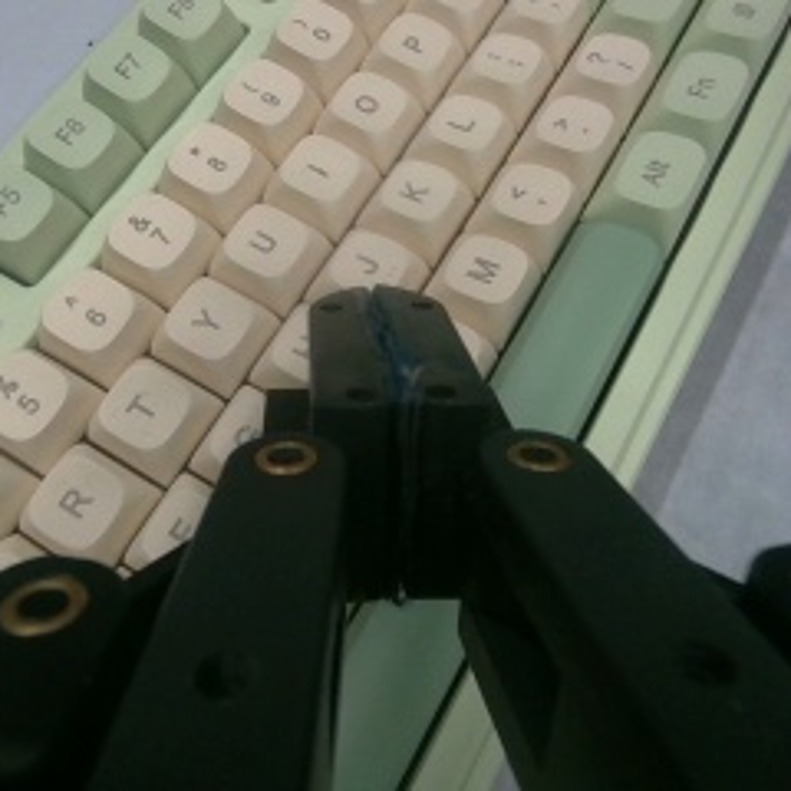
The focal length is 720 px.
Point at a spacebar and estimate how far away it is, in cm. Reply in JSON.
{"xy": [591, 298], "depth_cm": 12.6}
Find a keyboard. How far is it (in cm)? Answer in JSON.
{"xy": [515, 156], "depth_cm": 14.0}
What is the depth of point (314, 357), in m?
0.10
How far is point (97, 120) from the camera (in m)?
0.14
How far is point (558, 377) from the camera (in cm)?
12.1
